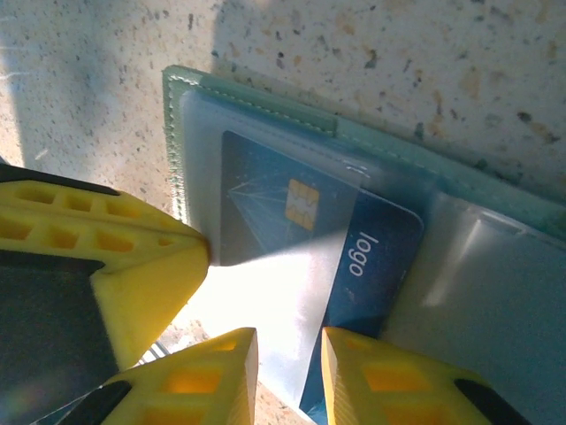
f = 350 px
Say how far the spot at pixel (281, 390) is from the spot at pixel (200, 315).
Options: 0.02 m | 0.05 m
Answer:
0.05 m
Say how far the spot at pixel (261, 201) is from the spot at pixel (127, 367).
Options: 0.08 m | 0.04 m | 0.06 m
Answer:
0.06 m
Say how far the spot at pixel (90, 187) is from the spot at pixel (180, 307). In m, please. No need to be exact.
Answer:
0.05 m
